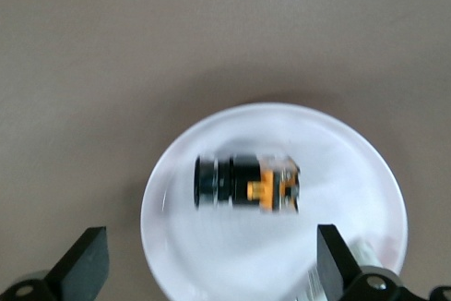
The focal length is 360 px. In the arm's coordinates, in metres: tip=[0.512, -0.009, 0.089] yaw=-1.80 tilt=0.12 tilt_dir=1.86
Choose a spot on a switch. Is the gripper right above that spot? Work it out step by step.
Switch: pixel (248, 182)
Going straight down, the gripper lands at: (228, 176)
Offset right in the image ≈ 0.013 m
Offset up in the image ≈ -0.002 m
Image right, in the arm's axes = (cos(yaw), sin(yaw)) = (cos(-1.80), sin(-1.80)) = (-0.227, -0.974)
Image up, in the arm's axes = (-sin(yaw), cos(yaw)) = (0.974, -0.227)
Move = offset right × image right + offset up × image up = 0.013 × (-0.227, -0.974) + (-0.002) × (0.974, -0.227) = (-0.005, -0.012) m
Target = tip + move = (0.512, -0.009) + (-0.005, -0.012) = (0.507, -0.021) m
Length of the move = √((-0.005)² + (-0.012)²) = 0.013 m
Lined up (within 0.02 m)? 0.013 < 0.02, so yes
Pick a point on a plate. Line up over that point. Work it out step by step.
Plate: pixel (214, 248)
Going straight down, the gripper lands at: (228, 176)
Offset right in the image ≈ -0.016 m
Offset up in the image ≈ -0.073 m
Image right, in the arm's axes = (cos(yaw), sin(yaw)) = (cos(-1.80), sin(-1.80)) = (-0.227, -0.974)
Image up, in the arm's axes = (-sin(yaw), cos(yaw)) = (0.974, -0.227)
Move = offset right × image right + offset up × image up = -0.016 × (-0.227, -0.974) + (-0.073) × (0.974, -0.227) = (-0.067, 0.032) m
Target = tip + move = (0.512, -0.009) + (-0.067, 0.032) = (0.445, 0.023) m
Length of the move = √((-0.067)² + 0.032²) = 0.074 m
Lined up already (within 0.02 m)? 0.074 ≥ 0.02, so no
